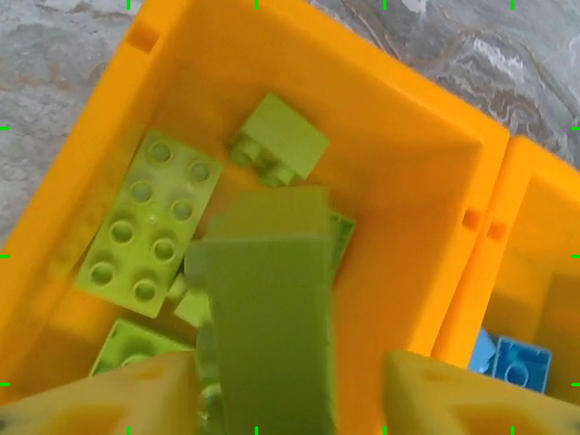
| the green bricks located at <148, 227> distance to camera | 171 mm |
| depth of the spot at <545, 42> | 264 mm |
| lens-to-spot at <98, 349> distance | 182 mm |
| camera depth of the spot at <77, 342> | 180 mm |
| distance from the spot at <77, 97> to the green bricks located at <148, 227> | 64 mm |
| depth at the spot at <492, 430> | 72 mm |
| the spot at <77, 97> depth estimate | 186 mm |
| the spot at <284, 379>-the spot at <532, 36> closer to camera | the spot at <284, 379> |
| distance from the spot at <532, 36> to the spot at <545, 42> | 10 mm |
